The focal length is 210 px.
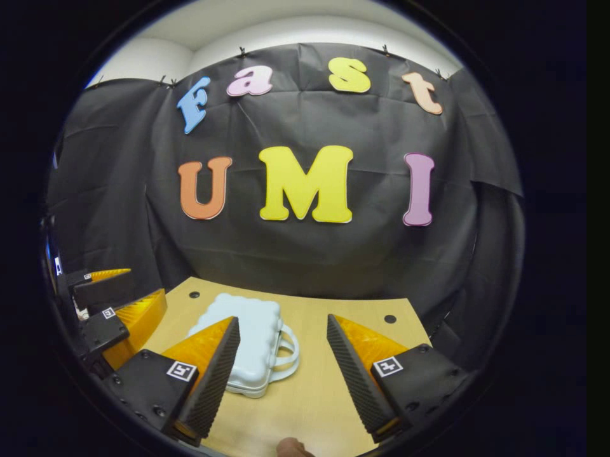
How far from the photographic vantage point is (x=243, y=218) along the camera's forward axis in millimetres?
825

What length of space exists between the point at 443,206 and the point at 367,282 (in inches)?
20.20

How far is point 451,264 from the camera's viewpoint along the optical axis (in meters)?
0.771

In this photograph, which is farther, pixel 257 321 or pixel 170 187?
pixel 170 187

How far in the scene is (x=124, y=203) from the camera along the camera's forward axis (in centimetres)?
72.8

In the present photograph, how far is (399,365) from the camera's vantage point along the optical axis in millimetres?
68

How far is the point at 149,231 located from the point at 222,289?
24.98 inches

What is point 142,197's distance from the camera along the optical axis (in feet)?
2.840

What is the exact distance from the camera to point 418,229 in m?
0.755

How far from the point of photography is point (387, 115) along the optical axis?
0.667 meters

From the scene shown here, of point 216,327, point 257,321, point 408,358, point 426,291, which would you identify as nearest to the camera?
point 408,358

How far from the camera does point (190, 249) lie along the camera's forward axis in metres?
0.906

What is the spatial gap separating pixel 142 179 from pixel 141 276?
0.653 meters

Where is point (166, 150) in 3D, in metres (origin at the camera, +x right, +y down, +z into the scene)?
(-0.751, -0.500, 0.827)

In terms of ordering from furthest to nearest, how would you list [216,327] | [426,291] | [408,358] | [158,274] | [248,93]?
[158,274] → [426,291] → [248,93] → [216,327] → [408,358]

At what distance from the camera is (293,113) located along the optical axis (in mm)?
702

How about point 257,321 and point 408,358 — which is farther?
point 257,321

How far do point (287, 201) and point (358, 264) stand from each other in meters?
0.410

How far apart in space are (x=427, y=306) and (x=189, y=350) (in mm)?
1112

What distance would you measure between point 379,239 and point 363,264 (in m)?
0.135

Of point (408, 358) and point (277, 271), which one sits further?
point (277, 271)

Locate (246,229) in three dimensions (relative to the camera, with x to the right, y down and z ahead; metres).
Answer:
(-0.251, 0.004, 0.831)

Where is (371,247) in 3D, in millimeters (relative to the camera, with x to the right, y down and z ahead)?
(269, 84, 773)
